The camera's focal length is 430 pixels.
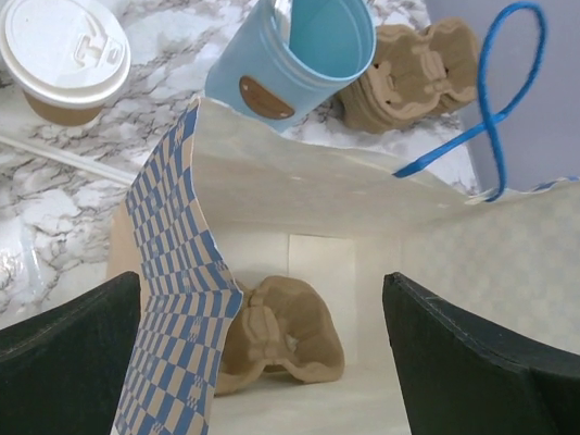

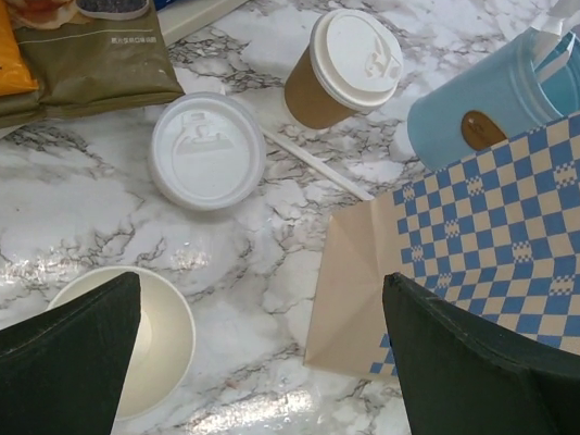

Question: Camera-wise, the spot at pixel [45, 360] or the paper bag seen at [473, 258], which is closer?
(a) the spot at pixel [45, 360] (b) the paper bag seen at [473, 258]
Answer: a

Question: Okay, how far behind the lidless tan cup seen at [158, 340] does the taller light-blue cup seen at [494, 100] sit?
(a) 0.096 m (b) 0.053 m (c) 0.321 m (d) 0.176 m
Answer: a

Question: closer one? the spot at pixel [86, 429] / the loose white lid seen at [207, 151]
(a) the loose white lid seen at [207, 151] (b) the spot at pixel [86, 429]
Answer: b

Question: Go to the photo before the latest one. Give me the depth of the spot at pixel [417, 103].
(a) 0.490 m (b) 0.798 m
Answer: a

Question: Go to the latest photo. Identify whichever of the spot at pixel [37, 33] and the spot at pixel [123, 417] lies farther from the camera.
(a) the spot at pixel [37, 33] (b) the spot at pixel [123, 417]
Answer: a

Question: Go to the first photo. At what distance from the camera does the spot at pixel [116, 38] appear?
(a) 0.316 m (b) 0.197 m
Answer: a

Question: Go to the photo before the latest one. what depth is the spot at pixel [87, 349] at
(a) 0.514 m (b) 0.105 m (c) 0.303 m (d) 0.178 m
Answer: b

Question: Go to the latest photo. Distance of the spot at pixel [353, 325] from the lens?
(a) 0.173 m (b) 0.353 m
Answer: b

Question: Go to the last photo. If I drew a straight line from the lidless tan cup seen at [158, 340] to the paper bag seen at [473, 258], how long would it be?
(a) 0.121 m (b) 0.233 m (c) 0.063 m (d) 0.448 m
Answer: b

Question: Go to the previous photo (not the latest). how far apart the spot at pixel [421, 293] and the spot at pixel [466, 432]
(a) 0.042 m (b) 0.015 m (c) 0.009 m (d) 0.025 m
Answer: a

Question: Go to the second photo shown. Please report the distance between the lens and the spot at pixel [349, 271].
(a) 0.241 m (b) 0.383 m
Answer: b

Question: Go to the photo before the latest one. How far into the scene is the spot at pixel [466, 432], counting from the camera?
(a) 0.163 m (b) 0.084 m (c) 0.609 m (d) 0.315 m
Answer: b

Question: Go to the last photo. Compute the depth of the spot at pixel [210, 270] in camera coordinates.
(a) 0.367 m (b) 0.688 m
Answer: a

